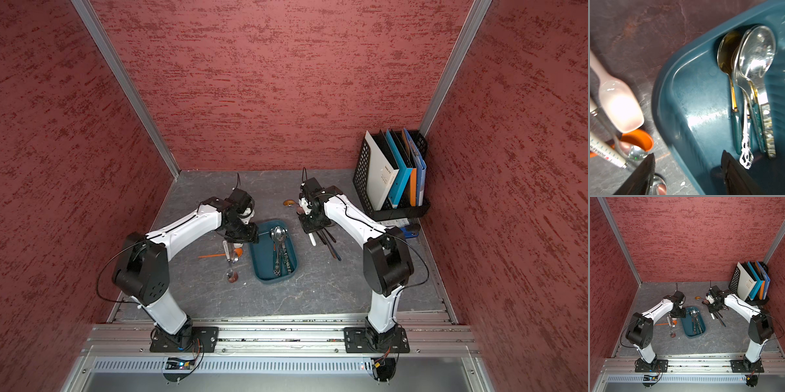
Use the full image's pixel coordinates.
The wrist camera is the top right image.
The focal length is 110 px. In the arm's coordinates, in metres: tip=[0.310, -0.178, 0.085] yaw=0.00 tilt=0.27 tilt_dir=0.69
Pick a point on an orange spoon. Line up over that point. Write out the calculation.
Orange spoon: at (639, 140)
Spot straight below the gripper: (679, 119)
Gap right in the picture ~ -0.056 m
Gap up in the picture ~ -0.019 m
Picture right, in the arm's axes = (cos(yaw), sin(yaw)) = (cos(0.00), sin(0.00)) = (1.000, 0.000)
Picture up, in the arm's axes = (-sin(yaw), cos(yaw)) = (0.000, 1.000)
Move = gap right * picture right + gap up * picture up = -0.056 * (1.000, 0.000) + (-0.019) * (0.000, 1.000) = (-0.056, -0.019) m
New position = tip + move = (0.310, -0.178) + (-0.056, -0.019) = (0.254, -0.197) m
Distance to move = sqrt((-0.056)**2 + (-0.019)**2) = 0.059 m
Lined up already (within 0.02 m)? 0.059 >= 0.02, so no
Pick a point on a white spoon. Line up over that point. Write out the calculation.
White spoon: at (621, 109)
Spot straight below the gripper: (679, 119)
Gap right in the picture ~ -0.069 m
Gap up in the picture ~ 0.025 m
Picture right, in the arm's axes = (cos(yaw), sin(yaw)) = (cos(0.00), sin(0.00)) = (1.000, 0.000)
Picture up, in the arm's axes = (-sin(yaw), cos(yaw)) = (0.000, 1.000)
Move = gap right * picture right + gap up * picture up = -0.069 * (1.000, 0.000) + 0.025 * (0.000, 1.000) = (-0.069, 0.025) m
New position = tip + move = (0.310, -0.178) + (-0.069, 0.025) = (0.241, -0.153) m
Distance to move = sqrt((-0.069)**2 + 0.025**2) = 0.073 m
Lined up already (within 0.02 m)? 0.073 >= 0.02, so no
